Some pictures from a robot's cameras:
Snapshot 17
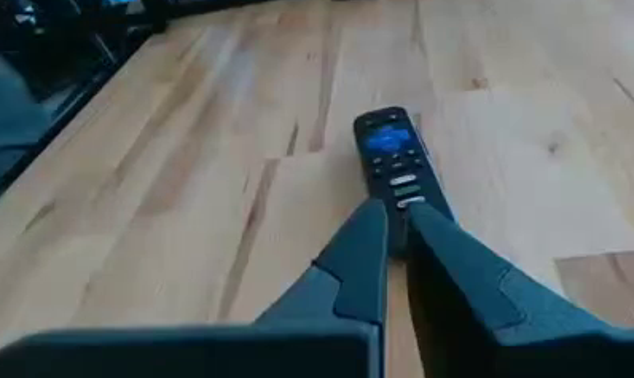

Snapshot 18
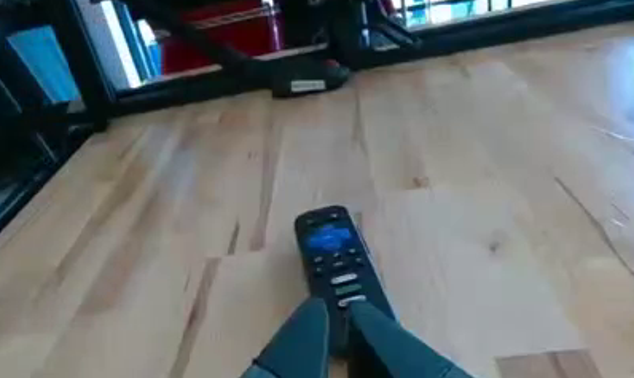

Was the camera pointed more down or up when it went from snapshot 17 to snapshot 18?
up
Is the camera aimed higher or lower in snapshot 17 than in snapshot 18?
lower
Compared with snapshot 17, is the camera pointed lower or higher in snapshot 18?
higher
